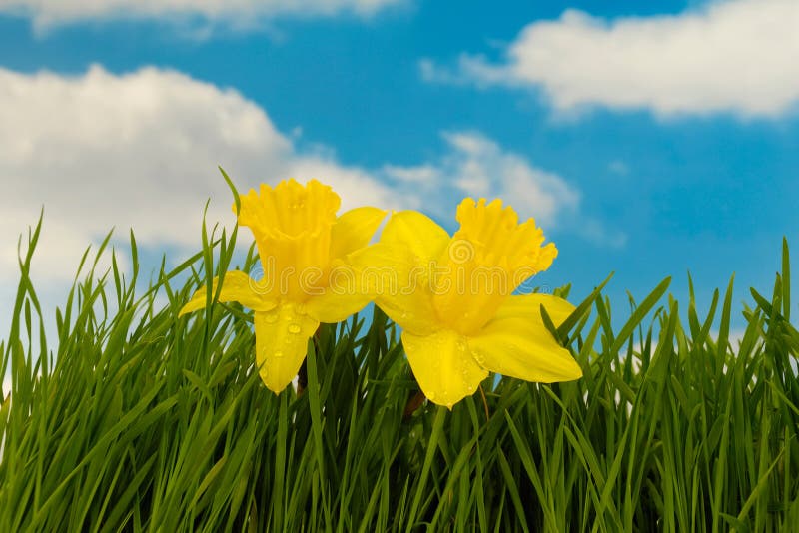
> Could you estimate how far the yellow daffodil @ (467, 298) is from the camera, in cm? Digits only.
39.8
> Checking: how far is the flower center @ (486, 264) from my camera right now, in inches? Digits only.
15.8
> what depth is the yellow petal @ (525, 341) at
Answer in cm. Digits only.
39.9
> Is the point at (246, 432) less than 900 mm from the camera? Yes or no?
yes
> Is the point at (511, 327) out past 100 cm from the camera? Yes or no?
no
